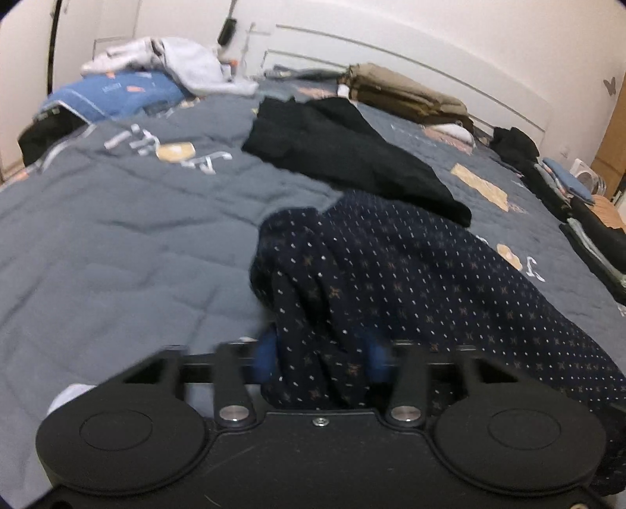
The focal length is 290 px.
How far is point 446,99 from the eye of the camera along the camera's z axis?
3.820ft

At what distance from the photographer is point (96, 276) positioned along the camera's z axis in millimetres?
184

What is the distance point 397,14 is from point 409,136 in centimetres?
95.5

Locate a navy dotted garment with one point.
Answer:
(391,266)

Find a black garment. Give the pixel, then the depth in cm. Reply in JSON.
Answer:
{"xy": [340, 153], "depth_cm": 40.7}

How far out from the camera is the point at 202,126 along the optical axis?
465 mm

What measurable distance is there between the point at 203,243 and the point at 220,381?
0.651ft

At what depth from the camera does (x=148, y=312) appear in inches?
7.05

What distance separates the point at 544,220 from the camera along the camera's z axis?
0.703m

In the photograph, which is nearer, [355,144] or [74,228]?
[74,228]

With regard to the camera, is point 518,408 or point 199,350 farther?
point 199,350

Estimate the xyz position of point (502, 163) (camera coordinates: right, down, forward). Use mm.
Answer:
(876, -453, 1160)

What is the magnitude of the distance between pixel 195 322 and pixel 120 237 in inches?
4.80

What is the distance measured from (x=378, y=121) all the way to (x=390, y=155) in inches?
22.05

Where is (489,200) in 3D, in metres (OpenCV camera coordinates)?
(0.420, -0.143, 0.636)

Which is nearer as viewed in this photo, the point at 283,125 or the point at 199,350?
the point at 199,350

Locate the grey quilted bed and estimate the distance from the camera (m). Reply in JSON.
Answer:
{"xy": [117, 235], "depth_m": 0.224}

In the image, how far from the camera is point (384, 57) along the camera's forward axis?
126.3 centimetres

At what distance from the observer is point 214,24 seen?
1280mm

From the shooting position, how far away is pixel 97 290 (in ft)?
0.574
